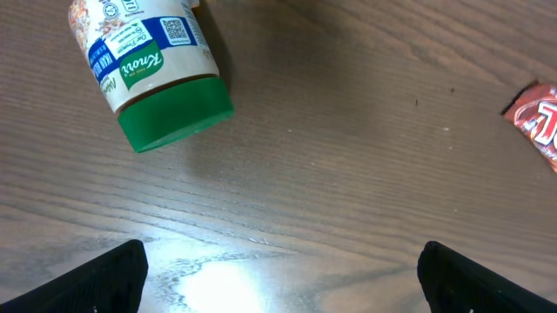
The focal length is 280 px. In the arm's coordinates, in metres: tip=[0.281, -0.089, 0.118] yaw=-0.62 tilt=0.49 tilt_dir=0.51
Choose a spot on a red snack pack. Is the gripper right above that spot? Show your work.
Red snack pack: pixel (531, 113)
Spot straight below the gripper: (242, 196)
Error right in the picture ≈ 0.260 m
Error up in the picture ≈ 0.073 m
Picture right, in the arm's axes = (cos(yaw), sin(yaw)) = (cos(-0.62), sin(-0.62)) = (0.814, -0.581)
Picture up, in the arm's axes = (-sin(yaw), cos(yaw)) = (0.581, 0.814)
Move = error right * picture right + error up * picture up = 0.260 * (0.814, -0.581) + 0.073 * (0.581, 0.814) = (0.254, -0.092) m
Target = tip + move = (0.281, -0.089) + (0.254, -0.092) = (0.535, -0.181) m
Length of the move = sqrt(0.254^2 + (-0.092)^2) = 0.270 m
Lined up (within 0.02 m)? 0.270 >= 0.02, so no
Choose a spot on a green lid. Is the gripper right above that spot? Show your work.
Green lid: pixel (184, 109)
Spot straight below the gripper: (242, 196)
Error right in the picture ≈ -0.037 m
Error up in the picture ≈ 0.057 m
Picture right, in the arm's axes = (cos(yaw), sin(yaw)) = (cos(-0.62), sin(-0.62)) = (0.814, -0.581)
Picture up, in the arm's axes = (-sin(yaw), cos(yaw)) = (0.581, 0.814)
Move = error right * picture right + error up * picture up = -0.037 * (0.814, -0.581) + 0.057 * (0.581, 0.814) = (0.003, 0.068) m
Target = tip + move = (0.281, -0.089) + (0.003, 0.068) = (0.284, -0.021) m
Length of the move = sqrt(0.003^2 + 0.068^2) = 0.068 m
Lined up (within 0.02 m)? 0.068 >= 0.02, so no
